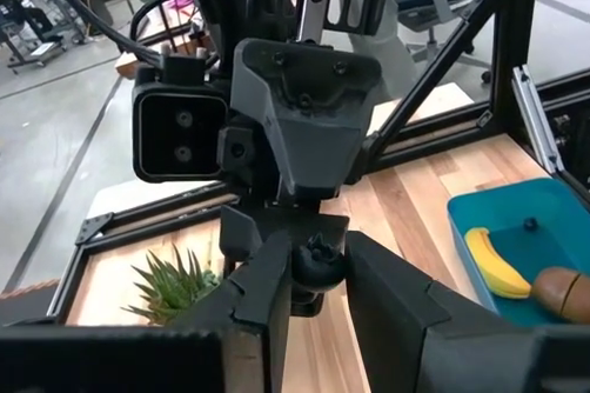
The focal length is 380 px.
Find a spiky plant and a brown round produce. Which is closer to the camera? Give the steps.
Spiky plant: at (175, 286), depth: about 43.8 cm
Brown round produce: at (567, 292), depth: about 36.2 cm
Comparison: 36.2 < 43.8
Closer: brown round produce
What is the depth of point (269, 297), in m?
0.067
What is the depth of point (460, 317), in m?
0.061
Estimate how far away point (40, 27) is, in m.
5.055
